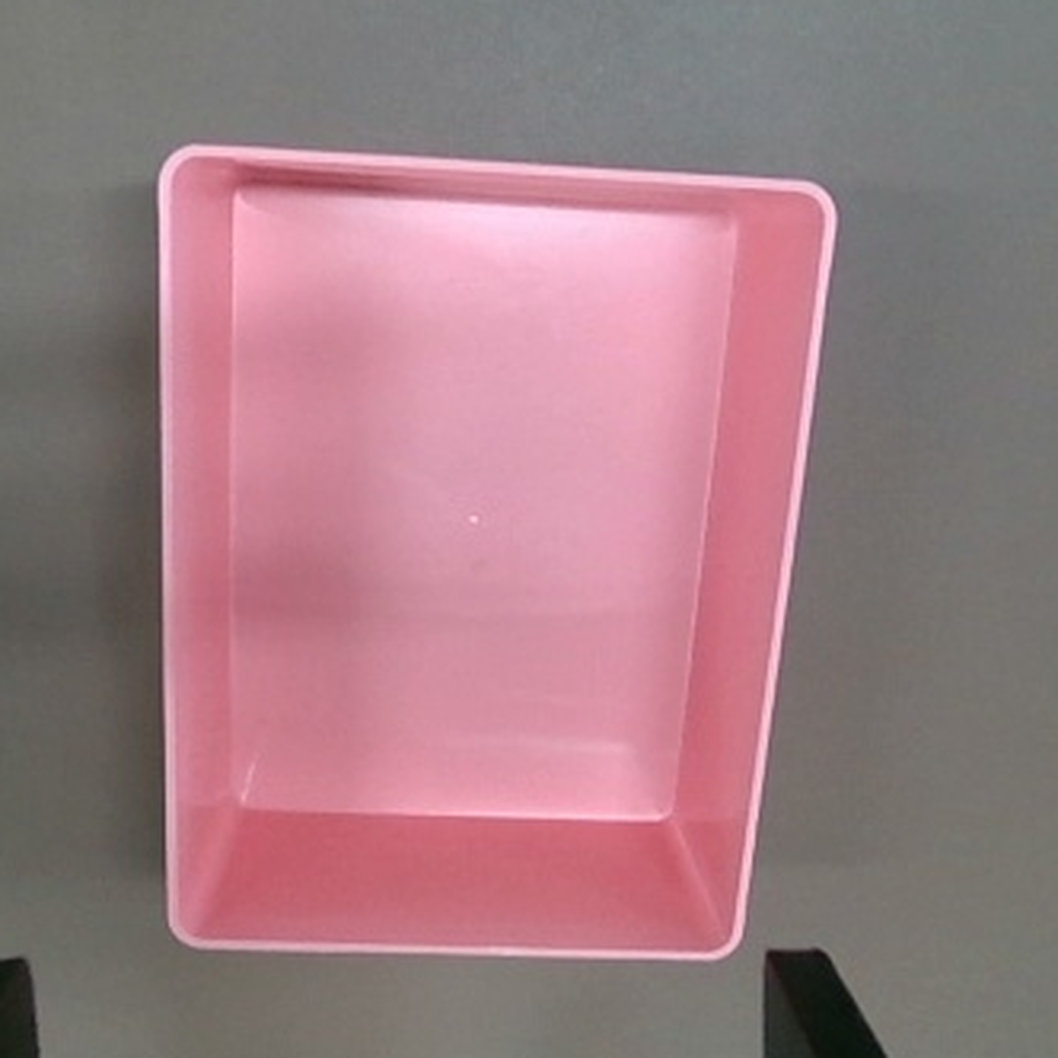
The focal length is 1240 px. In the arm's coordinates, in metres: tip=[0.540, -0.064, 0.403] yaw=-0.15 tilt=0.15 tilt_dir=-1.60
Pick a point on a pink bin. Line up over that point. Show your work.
Pink bin: pixel (485, 406)
Spot straight below the gripper: (432, 423)
Error right in the image: about 0.024 m
Error up in the image: about 0.008 m
Image right, in the arm's axes = (cos(yaw), sin(yaw)) = (cos(-0.15), sin(-0.15)) = (0.989, -0.149)
Image up, in the arm's axes = (-sin(yaw), cos(yaw)) = (0.149, 0.989)
Move = error right * image right + error up * image up = 0.024 * (0.989, -0.149) + 0.008 * (0.149, 0.989) = (0.025, 0.004) m
Goal = tip + move = (0.540, -0.064) + (0.025, 0.004) = (0.565, -0.060) m
Length of the move = sqrt(0.025^2 + 0.004^2) = 0.025 m
Already lined up (within 0.02 m)? 0.025 >= 0.02, so no
